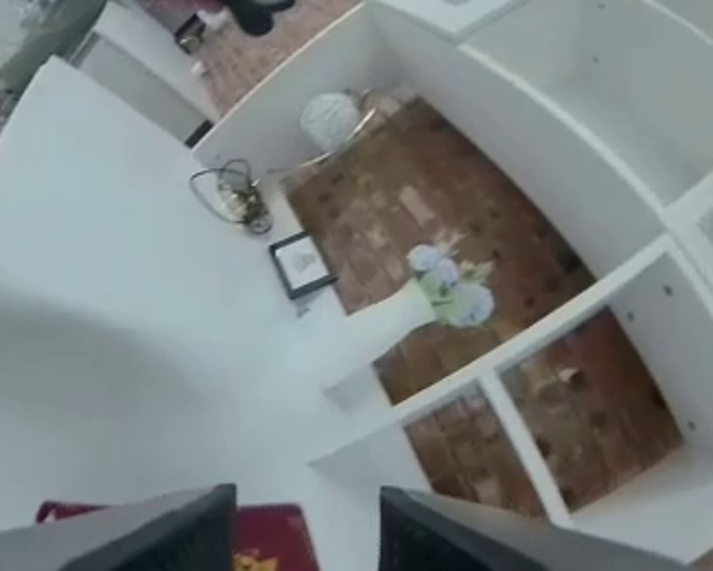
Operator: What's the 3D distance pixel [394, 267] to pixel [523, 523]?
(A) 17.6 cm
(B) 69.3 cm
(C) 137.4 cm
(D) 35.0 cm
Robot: B
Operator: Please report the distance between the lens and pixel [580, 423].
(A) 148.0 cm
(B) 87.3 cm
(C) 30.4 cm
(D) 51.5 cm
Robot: D
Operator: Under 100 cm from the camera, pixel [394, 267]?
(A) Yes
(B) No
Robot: A
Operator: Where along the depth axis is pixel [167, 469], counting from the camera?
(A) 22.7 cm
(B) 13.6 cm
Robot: A
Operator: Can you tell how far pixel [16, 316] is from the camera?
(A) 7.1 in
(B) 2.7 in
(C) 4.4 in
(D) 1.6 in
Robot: A
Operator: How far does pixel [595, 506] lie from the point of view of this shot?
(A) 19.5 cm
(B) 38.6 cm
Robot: B
